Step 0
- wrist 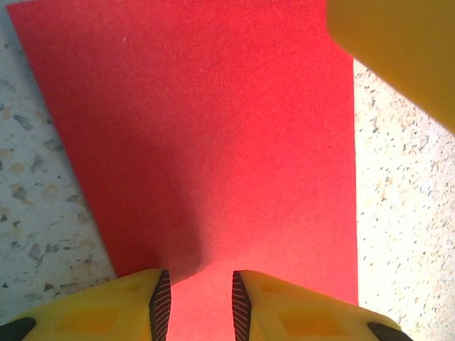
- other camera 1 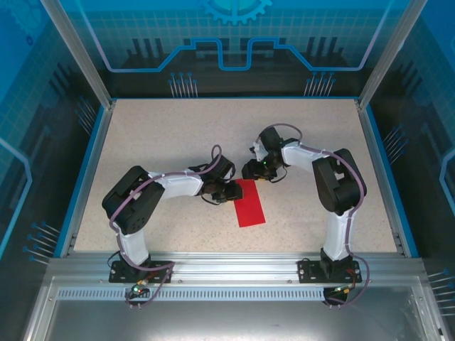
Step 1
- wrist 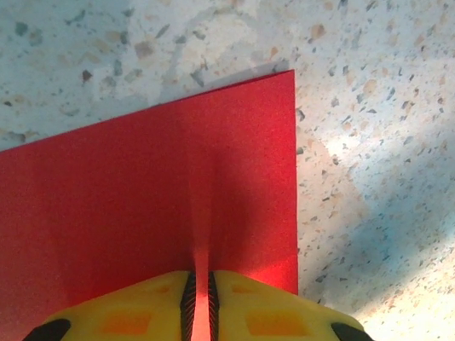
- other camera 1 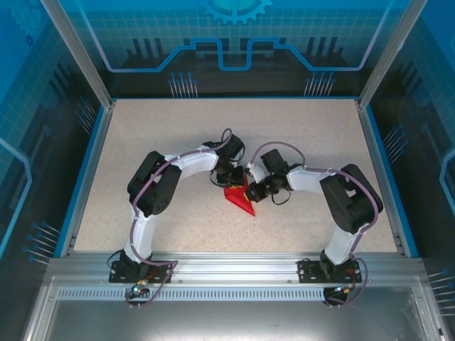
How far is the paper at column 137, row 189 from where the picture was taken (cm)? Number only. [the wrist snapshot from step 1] 7.3
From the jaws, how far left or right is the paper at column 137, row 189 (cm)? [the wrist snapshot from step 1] left by 1.4
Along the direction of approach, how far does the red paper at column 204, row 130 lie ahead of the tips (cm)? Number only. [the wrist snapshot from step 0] 1.4
